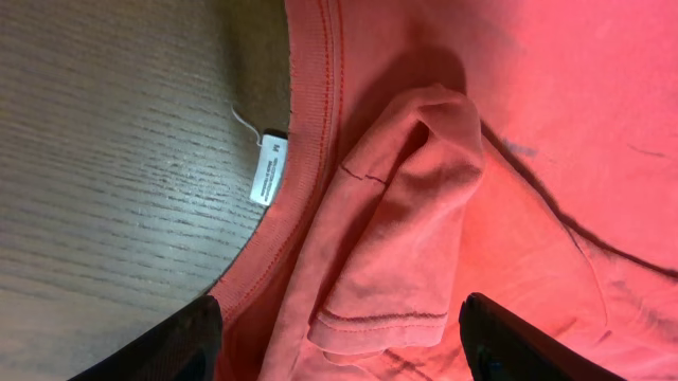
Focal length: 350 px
1. How far from the camera would you say the surface at (82, 156) is (cm)?
14.1 centimetres
2. At which pixel can you see a doubled-over sleeve, and how far away, in cm?
(403, 243), 15.6 centimetres
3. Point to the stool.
Stool not found
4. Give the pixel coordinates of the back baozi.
Not in frame
5. depth from camera for the surface at (624, 135)
Give it in cm.
18.6 centimetres
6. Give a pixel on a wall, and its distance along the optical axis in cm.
No wall in this image
